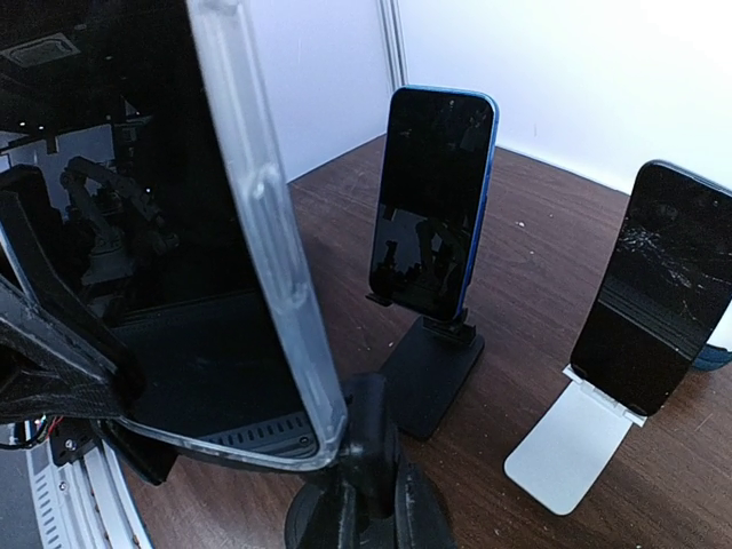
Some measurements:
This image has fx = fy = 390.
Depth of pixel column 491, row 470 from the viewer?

259mm

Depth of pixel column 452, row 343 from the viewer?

345mm

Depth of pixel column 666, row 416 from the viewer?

252mm

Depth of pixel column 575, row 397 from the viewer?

282mm

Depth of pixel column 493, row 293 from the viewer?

390mm

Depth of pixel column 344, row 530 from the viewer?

61mm

